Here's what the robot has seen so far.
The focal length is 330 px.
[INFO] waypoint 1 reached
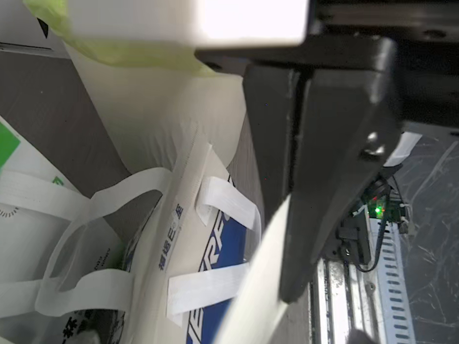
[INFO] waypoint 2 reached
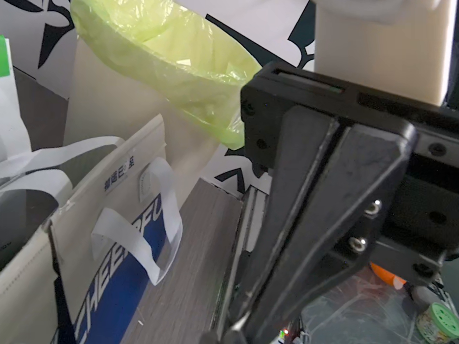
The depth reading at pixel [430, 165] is 5.4 in.
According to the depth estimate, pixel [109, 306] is 12.4 in from the camera.
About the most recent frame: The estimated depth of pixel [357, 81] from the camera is 5.6 in.
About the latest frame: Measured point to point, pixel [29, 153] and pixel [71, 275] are 5.9 in apart.
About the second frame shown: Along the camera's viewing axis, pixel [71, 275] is 8.9 in out.
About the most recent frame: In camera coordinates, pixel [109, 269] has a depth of 11.9 in.
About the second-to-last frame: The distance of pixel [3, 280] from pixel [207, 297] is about 6.7 in.
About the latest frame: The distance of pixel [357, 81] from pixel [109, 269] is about 10.2 in.
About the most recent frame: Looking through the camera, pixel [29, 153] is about 12.3 in away.
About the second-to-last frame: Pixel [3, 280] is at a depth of 10.5 in.
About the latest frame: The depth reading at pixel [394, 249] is 5.9 in.
